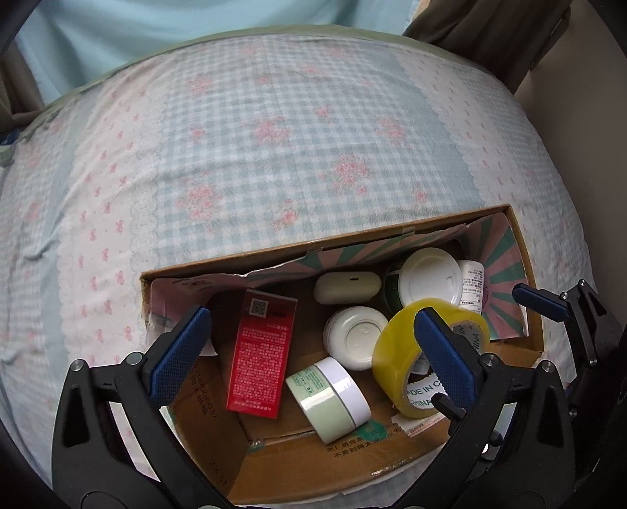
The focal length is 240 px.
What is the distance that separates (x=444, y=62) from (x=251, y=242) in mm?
592

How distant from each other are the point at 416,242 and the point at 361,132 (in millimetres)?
177

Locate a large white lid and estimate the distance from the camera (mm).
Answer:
[428,277], 189 mm

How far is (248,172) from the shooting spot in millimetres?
248

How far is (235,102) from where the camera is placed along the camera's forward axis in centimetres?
27.6

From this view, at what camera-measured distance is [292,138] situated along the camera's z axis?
0.268 meters

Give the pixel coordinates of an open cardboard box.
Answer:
(523,255)

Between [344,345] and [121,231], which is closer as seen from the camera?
[344,345]

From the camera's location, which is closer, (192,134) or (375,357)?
(375,357)

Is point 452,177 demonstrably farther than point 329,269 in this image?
Yes

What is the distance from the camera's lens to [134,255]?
20.4cm

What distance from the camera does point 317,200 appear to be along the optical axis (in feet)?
0.820

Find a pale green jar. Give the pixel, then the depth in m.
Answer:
(333, 399), 0.140 m

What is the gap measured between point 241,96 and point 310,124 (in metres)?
0.110

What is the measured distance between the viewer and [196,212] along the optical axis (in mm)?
228

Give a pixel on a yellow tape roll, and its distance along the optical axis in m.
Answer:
[395,352], 0.143 m

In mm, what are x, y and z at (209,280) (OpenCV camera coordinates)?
(-67, 26, 143)

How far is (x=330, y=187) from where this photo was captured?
25.6 cm

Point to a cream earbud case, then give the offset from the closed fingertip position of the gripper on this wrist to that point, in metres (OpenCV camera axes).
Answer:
(347, 287), offset (0.028, 0.005, 0.065)

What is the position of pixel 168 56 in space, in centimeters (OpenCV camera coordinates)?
(-27.4, -34.7, 29.2)

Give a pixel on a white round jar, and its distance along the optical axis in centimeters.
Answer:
(354, 336), 17.5 centimeters

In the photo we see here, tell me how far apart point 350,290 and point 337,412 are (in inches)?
3.92

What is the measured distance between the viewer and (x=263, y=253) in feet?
0.428
